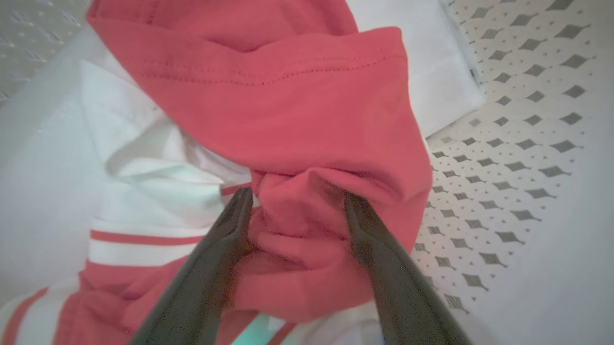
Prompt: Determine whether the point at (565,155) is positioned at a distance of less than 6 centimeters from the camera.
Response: no

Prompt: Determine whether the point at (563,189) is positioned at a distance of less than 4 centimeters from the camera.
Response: no

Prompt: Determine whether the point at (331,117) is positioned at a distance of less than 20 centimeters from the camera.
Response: yes

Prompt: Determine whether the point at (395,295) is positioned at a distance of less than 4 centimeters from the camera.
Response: no

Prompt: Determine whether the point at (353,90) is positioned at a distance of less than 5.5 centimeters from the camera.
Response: no

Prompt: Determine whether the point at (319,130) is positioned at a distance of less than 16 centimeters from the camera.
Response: yes

